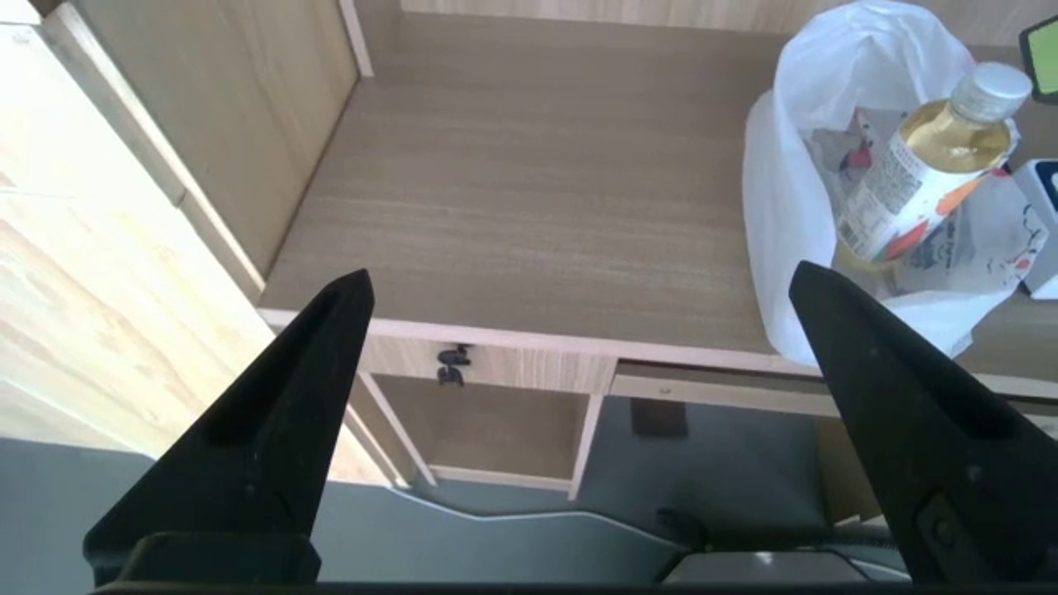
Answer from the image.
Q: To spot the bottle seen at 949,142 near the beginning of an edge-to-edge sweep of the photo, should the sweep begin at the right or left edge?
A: right
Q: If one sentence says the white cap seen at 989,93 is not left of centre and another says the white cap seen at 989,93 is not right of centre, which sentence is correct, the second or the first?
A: the first
